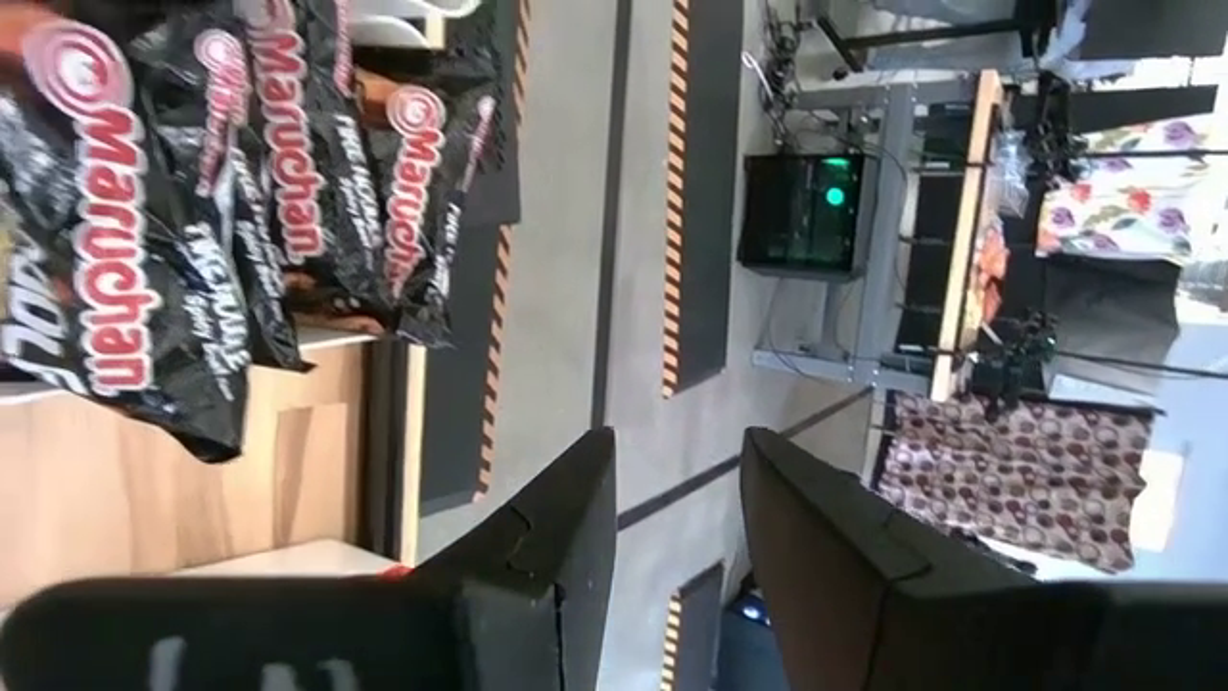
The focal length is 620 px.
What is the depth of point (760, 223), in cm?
253.0
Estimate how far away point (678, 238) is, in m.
2.183
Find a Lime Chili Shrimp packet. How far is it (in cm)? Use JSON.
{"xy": [125, 323], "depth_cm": 17.6}
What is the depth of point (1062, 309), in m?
2.971
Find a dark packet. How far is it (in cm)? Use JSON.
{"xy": [194, 79], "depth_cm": 16.0}
